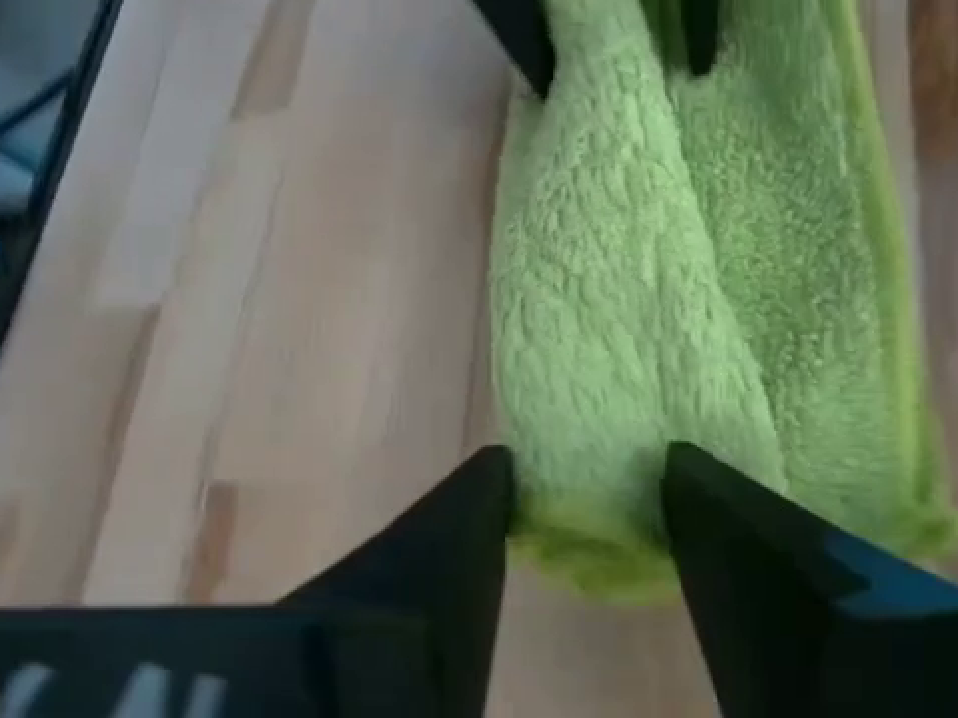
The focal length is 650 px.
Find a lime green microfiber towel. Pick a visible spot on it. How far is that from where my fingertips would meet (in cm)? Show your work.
Where the fingertips would meet: pixel (587, 472), depth ~ 10.9 cm
Lime green microfiber towel: pixel (705, 316), depth ~ 10.8 cm
Forward = object depth - fingertip depth = 10.8 - 10.9 = -0.1 cm
Right of the fingertips ~ 2.0 cm
Down from the fingertips ~ -2.6 cm
Total distance = sqrt(forward**2 + right**2 + down**2) = sqrt((-0.1)**2 + 2.0**2 + (-2.6)**2) = 3.3 cm
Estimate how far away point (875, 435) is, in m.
0.103
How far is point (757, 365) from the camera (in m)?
0.110
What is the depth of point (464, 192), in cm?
17.1
